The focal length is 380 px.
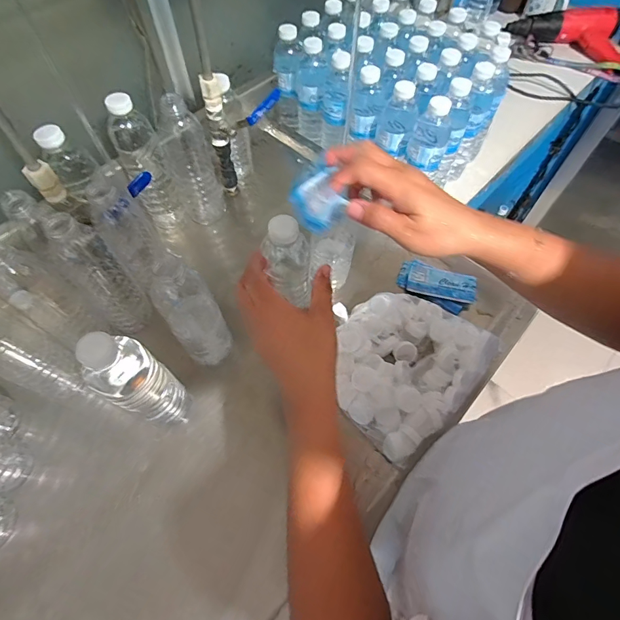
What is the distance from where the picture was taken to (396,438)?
0.458 meters

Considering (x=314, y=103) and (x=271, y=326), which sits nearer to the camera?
(x=271, y=326)

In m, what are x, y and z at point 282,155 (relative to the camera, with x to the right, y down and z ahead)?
(-0.056, -0.318, 0.773)

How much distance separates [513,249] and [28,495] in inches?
23.93

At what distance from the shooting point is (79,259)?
1.371ft

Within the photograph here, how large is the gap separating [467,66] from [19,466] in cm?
90.8

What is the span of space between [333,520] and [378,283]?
378mm

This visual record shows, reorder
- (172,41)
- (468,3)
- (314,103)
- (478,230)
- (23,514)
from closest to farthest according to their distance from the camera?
1. (478,230)
2. (23,514)
3. (172,41)
4. (314,103)
5. (468,3)

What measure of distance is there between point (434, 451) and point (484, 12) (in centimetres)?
121.9

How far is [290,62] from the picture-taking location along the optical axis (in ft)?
2.255

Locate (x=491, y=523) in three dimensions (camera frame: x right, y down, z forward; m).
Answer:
(0.107, 0.126, 0.223)

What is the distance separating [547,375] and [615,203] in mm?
1180

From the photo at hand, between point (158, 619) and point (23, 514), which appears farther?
point (23, 514)

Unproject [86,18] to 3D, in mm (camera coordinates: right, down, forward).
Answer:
(-386, -503, 650)

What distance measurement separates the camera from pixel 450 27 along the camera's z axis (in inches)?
26.69

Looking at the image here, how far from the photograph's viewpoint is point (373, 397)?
0.472 meters

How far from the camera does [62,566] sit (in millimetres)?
426

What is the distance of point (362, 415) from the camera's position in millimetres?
474

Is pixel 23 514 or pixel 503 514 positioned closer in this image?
pixel 503 514

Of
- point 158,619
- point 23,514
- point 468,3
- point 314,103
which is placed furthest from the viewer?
point 468,3

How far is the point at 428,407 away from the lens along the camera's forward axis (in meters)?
0.469

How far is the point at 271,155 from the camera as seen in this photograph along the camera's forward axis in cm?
76.9

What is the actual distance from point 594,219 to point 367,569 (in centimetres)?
217.5
